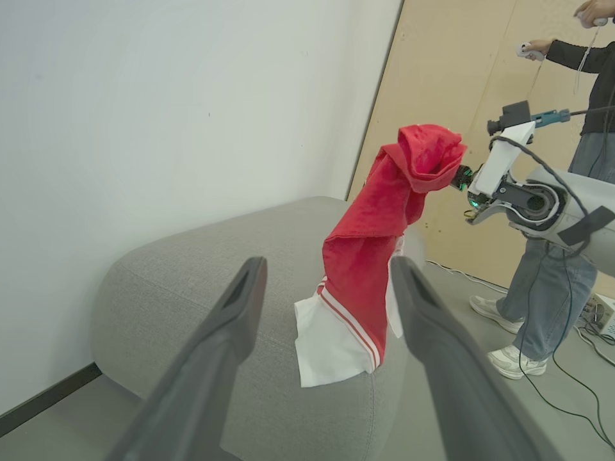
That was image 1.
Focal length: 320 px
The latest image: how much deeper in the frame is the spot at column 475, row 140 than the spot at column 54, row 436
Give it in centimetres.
95.8
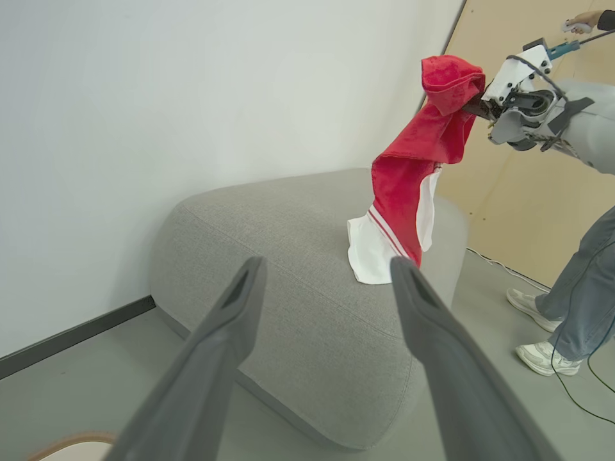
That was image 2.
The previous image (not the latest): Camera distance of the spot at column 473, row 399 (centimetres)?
6.2
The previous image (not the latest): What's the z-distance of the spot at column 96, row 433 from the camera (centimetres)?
60.5
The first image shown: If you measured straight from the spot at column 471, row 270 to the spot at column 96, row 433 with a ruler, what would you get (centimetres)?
169.5
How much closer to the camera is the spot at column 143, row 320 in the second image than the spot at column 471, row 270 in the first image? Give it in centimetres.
93.0
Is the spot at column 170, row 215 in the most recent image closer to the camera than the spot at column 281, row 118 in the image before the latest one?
Yep.
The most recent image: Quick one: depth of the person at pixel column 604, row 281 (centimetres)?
84.0
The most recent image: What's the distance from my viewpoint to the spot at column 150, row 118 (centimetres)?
53.4
